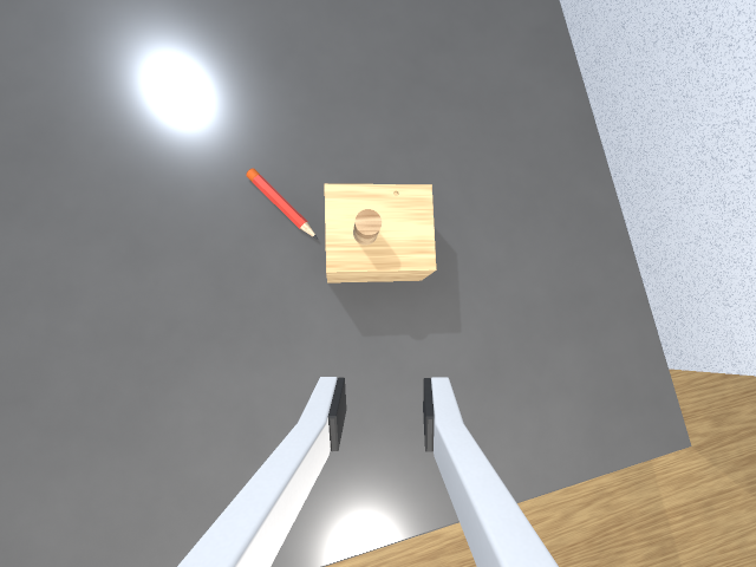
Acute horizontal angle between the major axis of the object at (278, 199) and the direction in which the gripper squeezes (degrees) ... 44
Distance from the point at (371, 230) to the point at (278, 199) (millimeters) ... 125
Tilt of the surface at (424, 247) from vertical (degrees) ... 90
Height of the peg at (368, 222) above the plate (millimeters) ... 33
